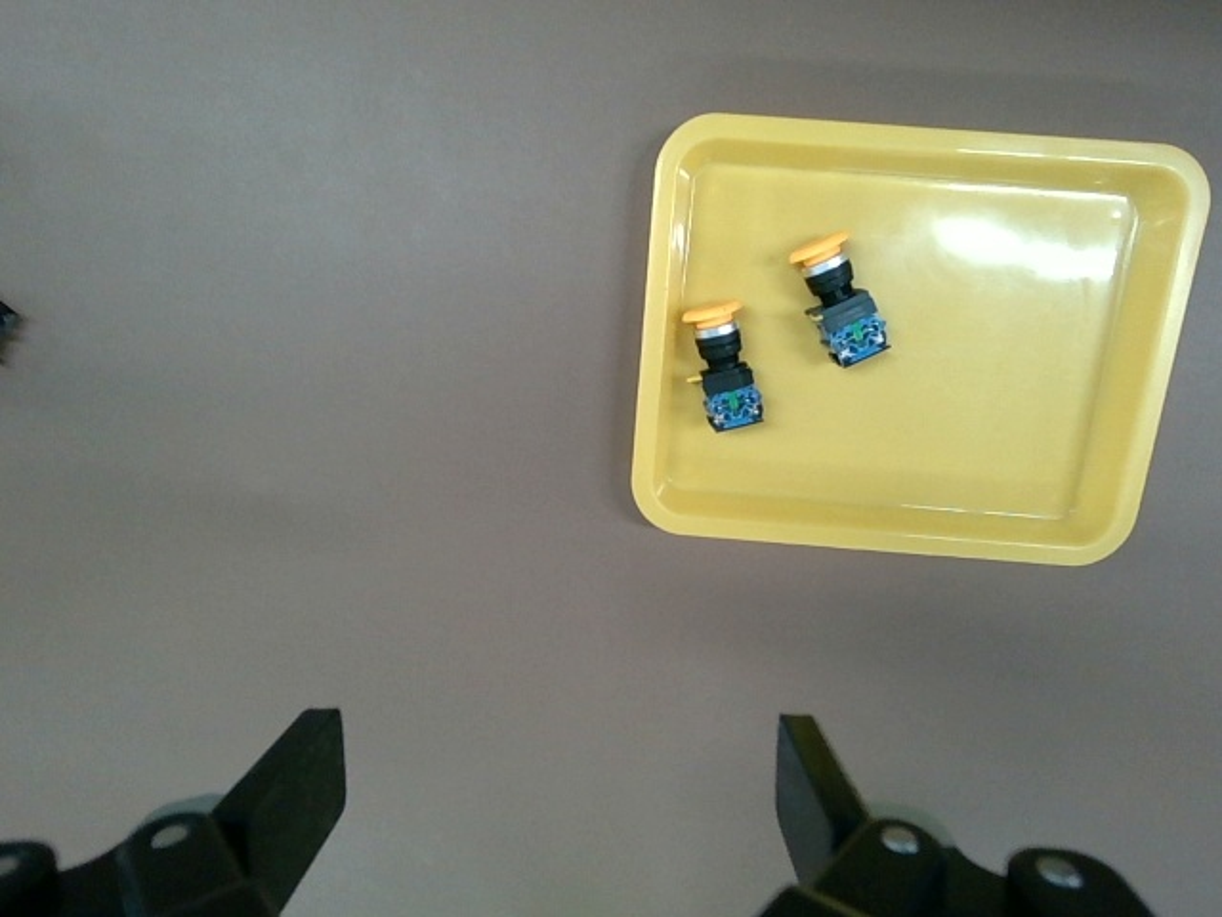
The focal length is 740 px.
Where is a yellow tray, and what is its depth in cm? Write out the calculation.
Position in the image: (1024, 262)
Endpoints: (644, 318), (1171, 359)
Apparent span = √((1171 - 644)² + (359 - 318)²) = 529 px
Real span ≈ 33.4 cm
Distance = focal length · real span / apparent span = 740 · 33.4 / 529 = 46.7 cm
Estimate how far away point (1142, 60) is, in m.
0.447
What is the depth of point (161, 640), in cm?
56.0
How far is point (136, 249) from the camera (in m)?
0.499
